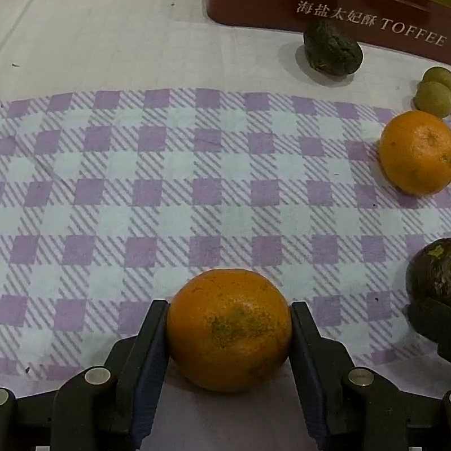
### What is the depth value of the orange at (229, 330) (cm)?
The depth is 9.5 cm.

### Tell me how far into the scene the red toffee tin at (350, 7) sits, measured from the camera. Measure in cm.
It's about 18.1 cm away.

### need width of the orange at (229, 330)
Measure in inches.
The orange at (229, 330): about 1.5 in.

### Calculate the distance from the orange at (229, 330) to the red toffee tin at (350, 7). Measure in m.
Estimated: 0.202 m.

